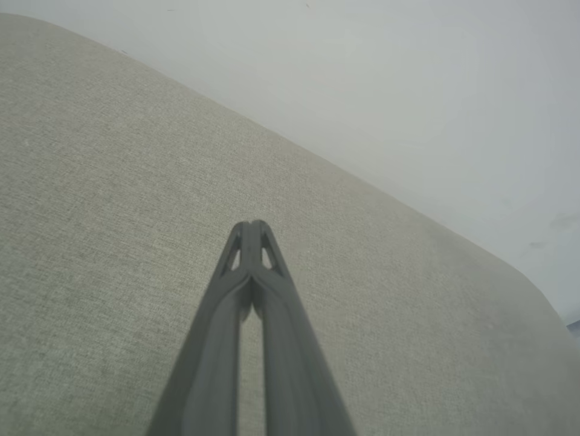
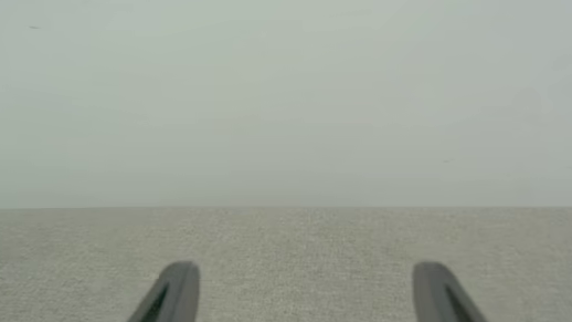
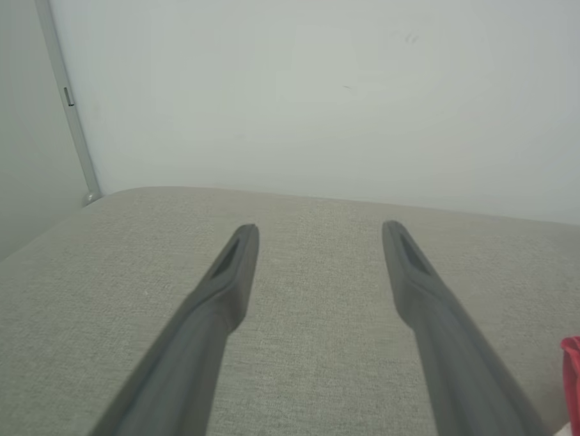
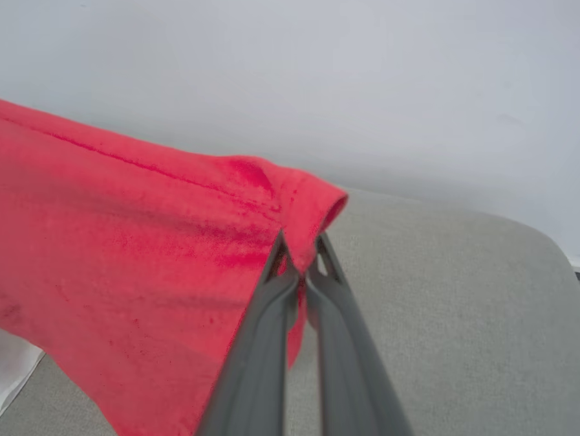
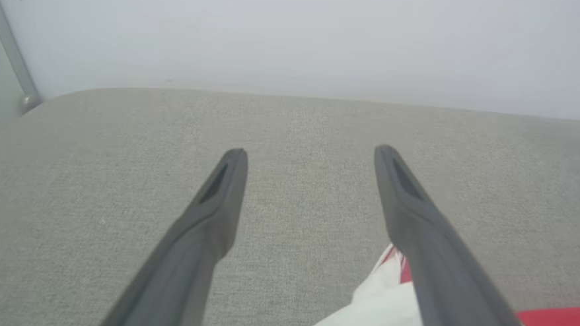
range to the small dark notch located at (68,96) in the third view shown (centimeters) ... 68
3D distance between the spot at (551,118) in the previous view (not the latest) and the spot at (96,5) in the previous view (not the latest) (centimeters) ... 68
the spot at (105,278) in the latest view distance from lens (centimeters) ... 26
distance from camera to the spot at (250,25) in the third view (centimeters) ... 56
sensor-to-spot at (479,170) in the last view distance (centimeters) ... 36
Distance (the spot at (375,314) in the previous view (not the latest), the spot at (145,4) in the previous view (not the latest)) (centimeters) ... 51
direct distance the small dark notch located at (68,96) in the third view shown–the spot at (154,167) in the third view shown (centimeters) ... 21
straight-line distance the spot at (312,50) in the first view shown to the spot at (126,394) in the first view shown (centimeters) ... 57
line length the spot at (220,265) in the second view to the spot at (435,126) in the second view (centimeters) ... 33
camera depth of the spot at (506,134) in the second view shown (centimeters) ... 63
